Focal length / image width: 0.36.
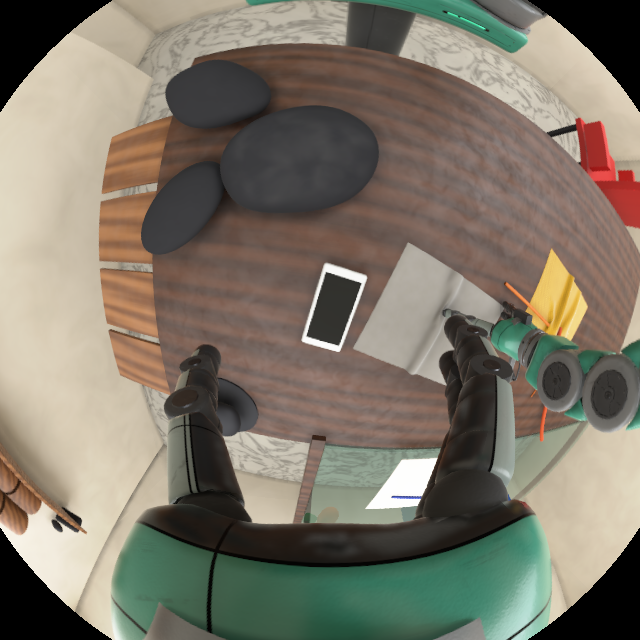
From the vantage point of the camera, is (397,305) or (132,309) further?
(132,309)

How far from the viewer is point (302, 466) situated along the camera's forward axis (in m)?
1.665

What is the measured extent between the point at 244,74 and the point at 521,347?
607mm

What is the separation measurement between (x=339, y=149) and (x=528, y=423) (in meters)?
0.979

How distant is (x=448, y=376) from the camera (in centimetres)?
10.7

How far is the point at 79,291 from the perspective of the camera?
0.783 m

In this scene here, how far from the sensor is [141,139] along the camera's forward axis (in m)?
0.288

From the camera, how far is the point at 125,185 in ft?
1.074

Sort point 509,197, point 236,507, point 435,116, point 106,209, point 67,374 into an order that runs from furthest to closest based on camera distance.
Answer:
point 67,374, point 106,209, point 509,197, point 435,116, point 236,507

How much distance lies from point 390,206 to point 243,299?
12.10 inches

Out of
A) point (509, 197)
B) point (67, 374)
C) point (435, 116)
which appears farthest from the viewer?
point (67, 374)

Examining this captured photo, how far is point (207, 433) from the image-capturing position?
6.2cm

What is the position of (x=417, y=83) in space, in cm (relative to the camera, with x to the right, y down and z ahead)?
(18.3, -44.5, 23.7)

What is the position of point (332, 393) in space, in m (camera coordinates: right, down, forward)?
(0.027, 0.157, 0.474)

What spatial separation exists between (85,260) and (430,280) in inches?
63.56

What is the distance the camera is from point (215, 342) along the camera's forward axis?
1.456ft

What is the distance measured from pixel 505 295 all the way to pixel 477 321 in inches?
6.34

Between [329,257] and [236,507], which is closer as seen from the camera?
[236,507]

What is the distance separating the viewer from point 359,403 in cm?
48.2

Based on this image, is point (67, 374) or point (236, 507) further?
point (67, 374)

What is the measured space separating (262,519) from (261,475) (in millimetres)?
466

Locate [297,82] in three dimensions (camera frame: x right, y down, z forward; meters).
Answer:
(-0.041, -0.429, 0.254)

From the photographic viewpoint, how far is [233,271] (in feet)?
1.278
